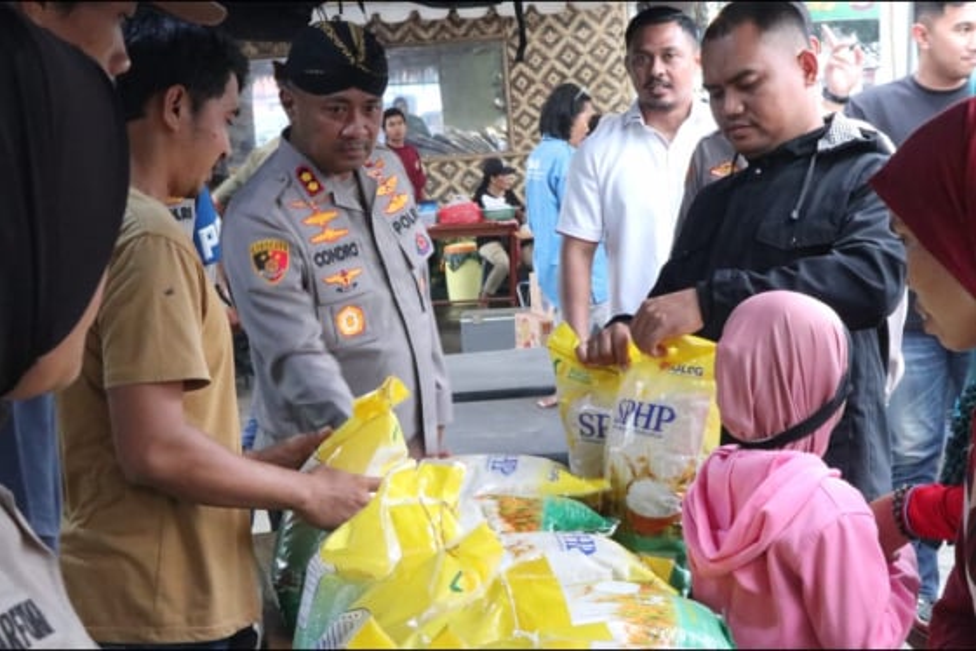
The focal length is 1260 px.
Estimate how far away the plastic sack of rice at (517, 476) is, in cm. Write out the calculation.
Endpoints: (464, 475), (608, 483)
Actual span ≈ 22.1 cm
Apparent span = √((608 − 464)² + (483 − 475)²) = 144 px
Depth = focal length × actual span ÷ apparent span = 1260 × 22.1 ÷ 144 = 193.4 cm
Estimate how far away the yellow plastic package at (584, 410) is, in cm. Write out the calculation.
Endpoints: (565, 323), (594, 478)
Actual span ≈ 26.2 cm
Apparent span = √((594 − 565)² + (478 − 323)²) = 158 px
Depth = focal length × actual span ÷ apparent span = 1260 × 26.2 ÷ 158 = 208.9 cm
